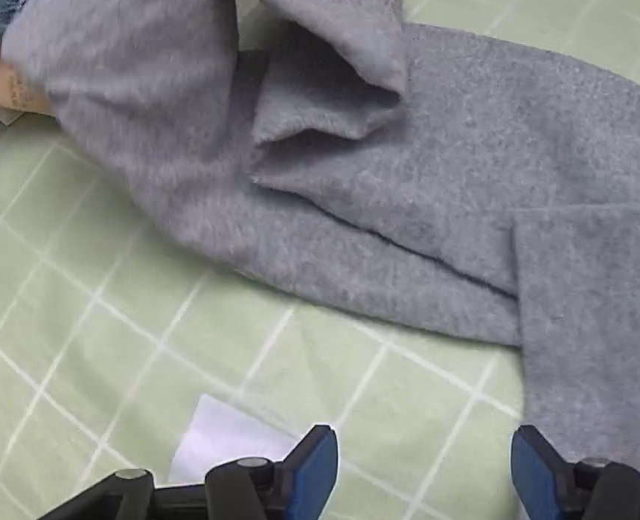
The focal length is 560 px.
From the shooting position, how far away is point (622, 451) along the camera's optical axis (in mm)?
175

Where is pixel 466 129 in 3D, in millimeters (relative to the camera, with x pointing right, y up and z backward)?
(61, 57, -230)

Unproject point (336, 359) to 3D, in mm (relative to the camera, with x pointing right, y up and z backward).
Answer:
(6, -37, -206)

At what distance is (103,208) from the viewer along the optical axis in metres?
0.239

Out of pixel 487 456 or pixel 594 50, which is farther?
pixel 594 50

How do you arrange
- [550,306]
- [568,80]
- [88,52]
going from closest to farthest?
[88,52] → [550,306] → [568,80]

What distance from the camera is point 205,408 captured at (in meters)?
0.202

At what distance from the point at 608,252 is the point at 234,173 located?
155mm

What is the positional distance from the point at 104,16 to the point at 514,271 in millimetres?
181

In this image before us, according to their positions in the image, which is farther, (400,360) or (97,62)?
(400,360)

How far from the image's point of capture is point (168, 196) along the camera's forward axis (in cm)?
20.9

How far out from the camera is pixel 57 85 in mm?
171

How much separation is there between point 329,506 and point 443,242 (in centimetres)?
10.9

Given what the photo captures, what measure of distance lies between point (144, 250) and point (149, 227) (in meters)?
0.011

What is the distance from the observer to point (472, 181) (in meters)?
0.221

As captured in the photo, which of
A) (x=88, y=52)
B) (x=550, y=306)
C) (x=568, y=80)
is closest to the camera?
(x=88, y=52)

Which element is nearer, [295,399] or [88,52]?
[88,52]

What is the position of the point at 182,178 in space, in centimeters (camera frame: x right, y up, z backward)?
(-5.4, 3.2, -21.3)

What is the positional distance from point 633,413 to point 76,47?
9.57 inches

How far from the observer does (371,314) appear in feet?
0.681

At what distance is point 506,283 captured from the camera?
8.07 inches

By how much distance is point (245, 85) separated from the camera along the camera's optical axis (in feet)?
0.797

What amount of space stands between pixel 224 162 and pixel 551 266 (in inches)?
5.42
